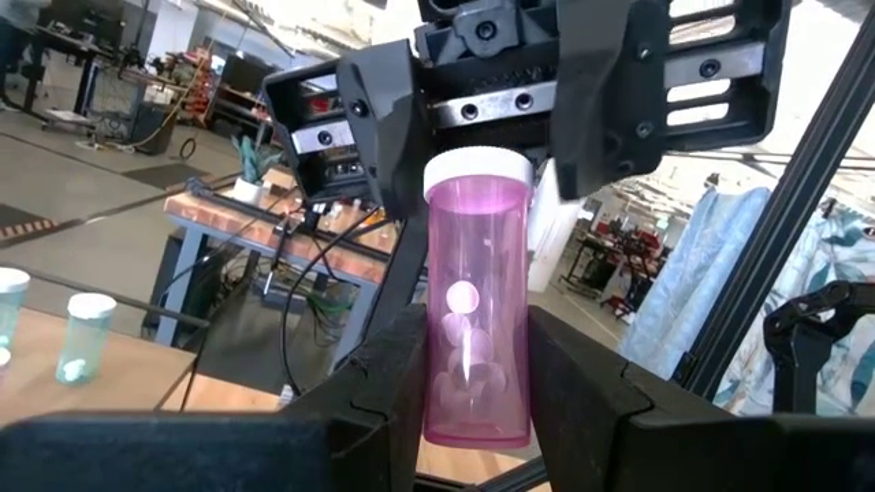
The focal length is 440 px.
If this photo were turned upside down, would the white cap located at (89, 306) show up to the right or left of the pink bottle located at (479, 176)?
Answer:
right
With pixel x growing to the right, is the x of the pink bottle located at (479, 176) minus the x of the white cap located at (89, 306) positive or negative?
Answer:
positive
